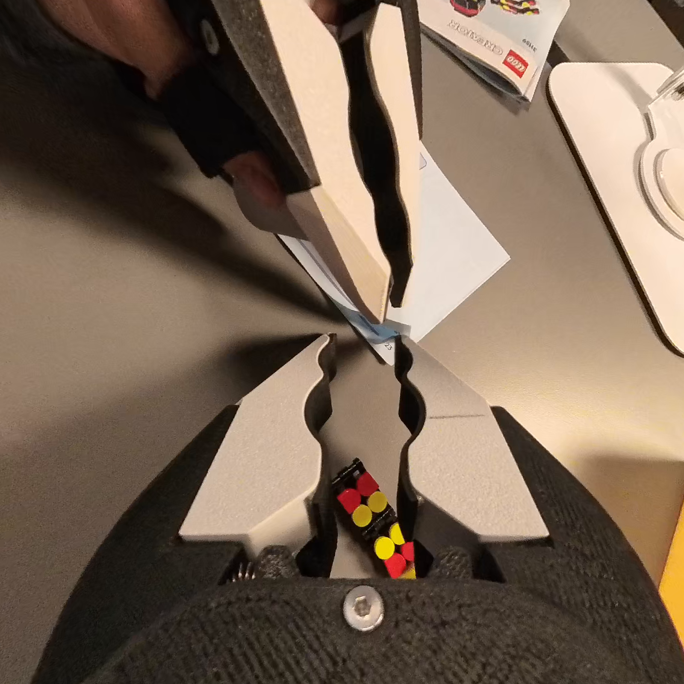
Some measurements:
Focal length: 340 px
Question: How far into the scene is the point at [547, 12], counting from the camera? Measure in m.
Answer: ~0.242 m.

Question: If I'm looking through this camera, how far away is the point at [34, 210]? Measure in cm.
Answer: ~14.5 cm.

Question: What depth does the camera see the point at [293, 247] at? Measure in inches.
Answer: ~6.4 in.

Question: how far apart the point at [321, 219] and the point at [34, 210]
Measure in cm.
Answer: ~11.5 cm.

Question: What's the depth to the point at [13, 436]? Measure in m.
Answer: ~0.122 m.

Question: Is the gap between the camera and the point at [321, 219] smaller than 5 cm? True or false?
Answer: False.

